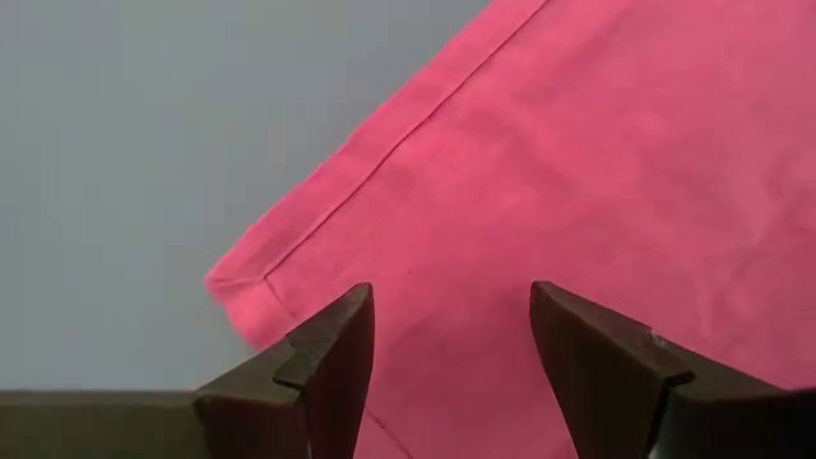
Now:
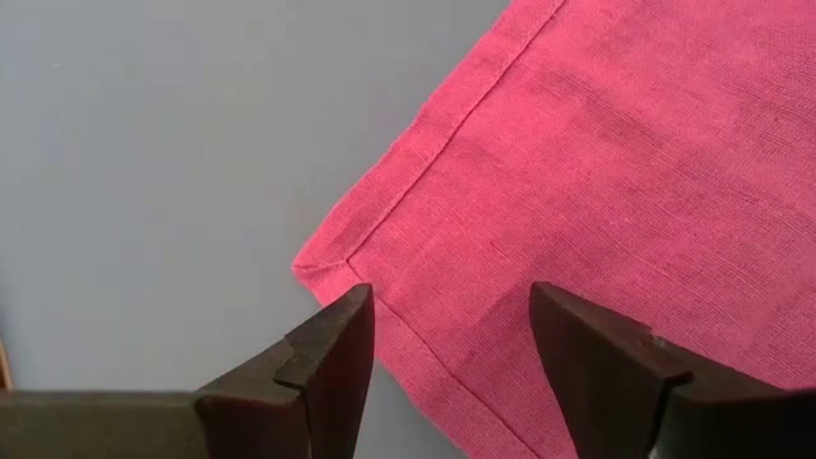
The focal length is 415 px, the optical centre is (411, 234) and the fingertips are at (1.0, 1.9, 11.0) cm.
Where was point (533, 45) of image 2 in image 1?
[467, 85]
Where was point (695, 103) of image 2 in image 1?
[606, 160]
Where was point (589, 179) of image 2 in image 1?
[510, 215]
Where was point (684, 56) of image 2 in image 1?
[599, 117]
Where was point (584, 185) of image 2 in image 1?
[505, 220]
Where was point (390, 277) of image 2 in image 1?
[308, 296]
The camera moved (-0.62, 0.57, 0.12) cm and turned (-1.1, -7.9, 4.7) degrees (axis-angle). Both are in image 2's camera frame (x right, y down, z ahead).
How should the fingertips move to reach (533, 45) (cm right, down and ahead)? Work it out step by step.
Match in image 1: (467, 85)
Lens distortion: small, but the shift is too small to rely on once the turn is undone
Estimated depth ≈ 13.1 cm
Right of the camera = (x − centre x) × depth / focal length = (533 − 411) × 13.1 / 415 = 3.9 cm
Down from the camera = (y − centre y) × depth / focal length = (45 − 234) × 13.1 / 415 = -6.0 cm
From the fingertips = (right, down, depth) − fingertips = (3.9, -6.0, 13.1) − (1.0, 1.9, 11.0) = (2.9, -7.9, 2.1) cm
Between the fingers? no
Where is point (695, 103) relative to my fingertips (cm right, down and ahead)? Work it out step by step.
Match in image 1: (606, 160)
Lens distortion: small, but the shift is too small to rely on once the turn is undone
Estimated depth ≈ 11.6 cm
Right of the camera ≈ 8.1 cm
Down from the camera ≈ -3.7 cm
From the fingertips = (right, down, depth) − fingertips = (8.1, -3.7, 11.6) − (1.0, 1.9, 11.0) = (7.1, -5.6, 0.6) cm
Between the fingers? no
